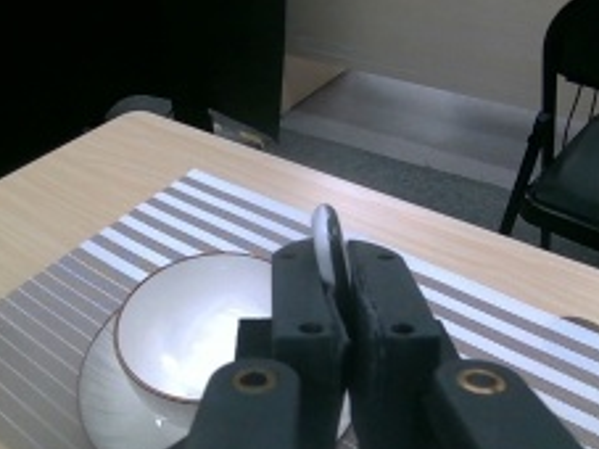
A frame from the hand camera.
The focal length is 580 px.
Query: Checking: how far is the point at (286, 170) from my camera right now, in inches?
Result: Approximately 23.1 inches
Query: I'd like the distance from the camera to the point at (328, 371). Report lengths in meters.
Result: Approximately 0.078 meters
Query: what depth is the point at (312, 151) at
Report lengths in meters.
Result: Approximately 1.878 meters
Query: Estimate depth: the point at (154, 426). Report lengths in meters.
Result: Approximately 0.347 meters
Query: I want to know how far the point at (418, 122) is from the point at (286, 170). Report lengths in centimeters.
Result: Approximately 150.8 centimeters
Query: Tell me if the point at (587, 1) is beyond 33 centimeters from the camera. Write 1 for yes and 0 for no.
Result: 1
